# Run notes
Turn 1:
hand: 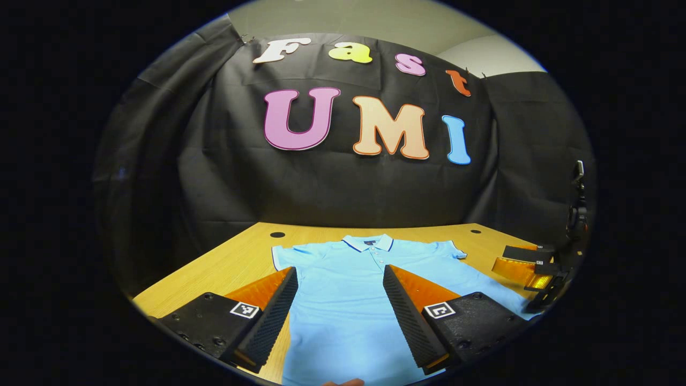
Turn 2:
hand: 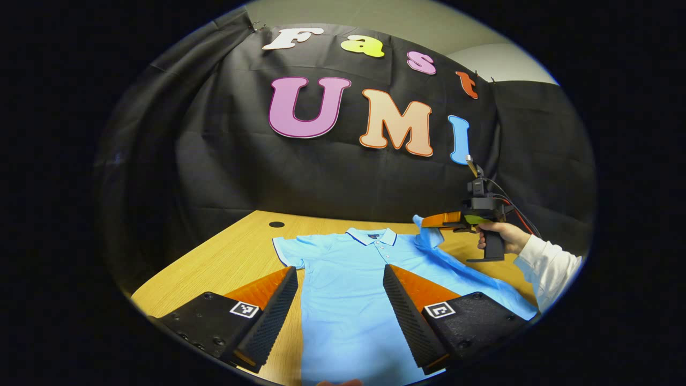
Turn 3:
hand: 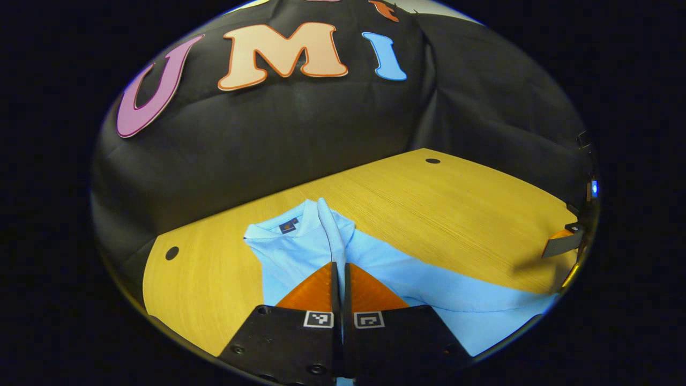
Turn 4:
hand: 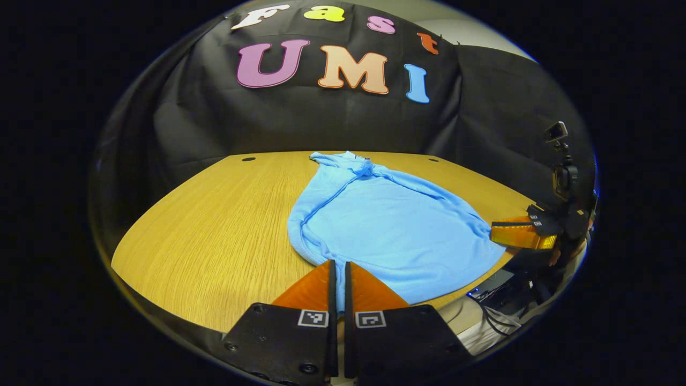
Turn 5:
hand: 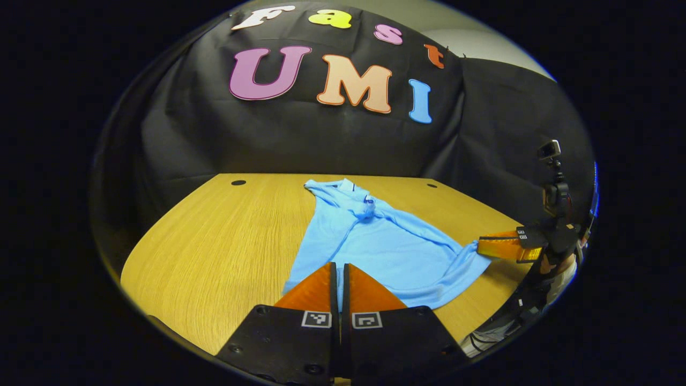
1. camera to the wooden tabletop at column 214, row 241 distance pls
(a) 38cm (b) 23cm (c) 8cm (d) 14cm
b
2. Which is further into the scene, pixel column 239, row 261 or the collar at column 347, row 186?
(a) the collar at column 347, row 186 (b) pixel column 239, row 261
a
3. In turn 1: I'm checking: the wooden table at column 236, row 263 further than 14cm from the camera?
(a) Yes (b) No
a
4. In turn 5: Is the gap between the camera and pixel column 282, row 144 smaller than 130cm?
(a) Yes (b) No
a
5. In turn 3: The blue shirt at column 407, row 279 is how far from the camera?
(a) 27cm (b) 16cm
b
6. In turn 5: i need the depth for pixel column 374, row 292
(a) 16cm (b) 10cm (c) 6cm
b
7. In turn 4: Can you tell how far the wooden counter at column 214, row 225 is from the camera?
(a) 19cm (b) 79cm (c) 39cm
a
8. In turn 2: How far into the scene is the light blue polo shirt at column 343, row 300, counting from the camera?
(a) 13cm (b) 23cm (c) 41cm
b
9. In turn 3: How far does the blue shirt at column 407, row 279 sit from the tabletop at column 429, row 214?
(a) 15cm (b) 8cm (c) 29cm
a
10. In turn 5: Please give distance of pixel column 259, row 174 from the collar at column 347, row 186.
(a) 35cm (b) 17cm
a
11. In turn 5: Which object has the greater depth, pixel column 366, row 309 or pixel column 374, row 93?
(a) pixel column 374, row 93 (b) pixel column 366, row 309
a
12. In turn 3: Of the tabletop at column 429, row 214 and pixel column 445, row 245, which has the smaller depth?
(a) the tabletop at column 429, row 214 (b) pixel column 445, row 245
b
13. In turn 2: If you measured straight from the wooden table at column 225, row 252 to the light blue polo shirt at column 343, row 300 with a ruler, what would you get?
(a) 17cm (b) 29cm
b
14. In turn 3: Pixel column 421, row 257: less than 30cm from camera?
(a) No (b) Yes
b
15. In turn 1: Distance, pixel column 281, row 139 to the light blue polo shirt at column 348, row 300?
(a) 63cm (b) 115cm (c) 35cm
a
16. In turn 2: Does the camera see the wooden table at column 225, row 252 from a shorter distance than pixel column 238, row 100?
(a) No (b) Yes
b
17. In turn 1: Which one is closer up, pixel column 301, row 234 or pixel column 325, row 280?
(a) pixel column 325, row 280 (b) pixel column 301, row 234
a
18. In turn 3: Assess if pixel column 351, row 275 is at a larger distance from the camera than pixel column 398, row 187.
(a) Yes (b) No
b
